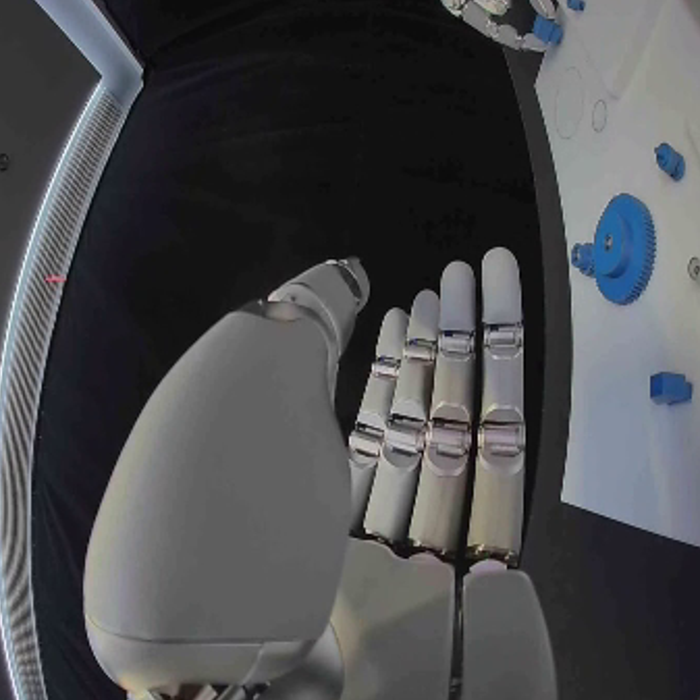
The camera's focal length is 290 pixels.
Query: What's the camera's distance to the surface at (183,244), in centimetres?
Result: Around 70.6 cm.
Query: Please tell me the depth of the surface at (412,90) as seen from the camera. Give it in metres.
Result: Around 0.630 m.
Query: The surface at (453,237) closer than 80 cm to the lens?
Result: Yes.
